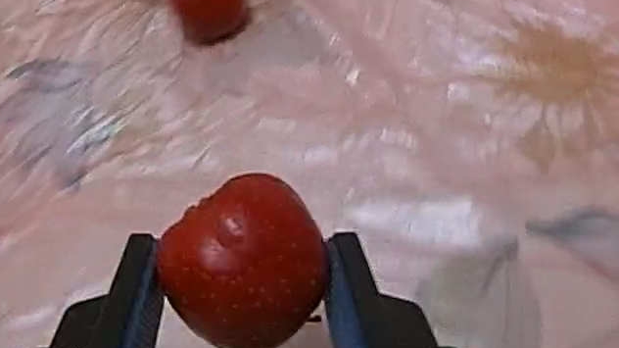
real distance the pink sheet @ x=479, y=57 to the red fruit @ x=245, y=265: 17.2 cm.
true width of the red fruit @ x=245, y=265: 3.0 cm.
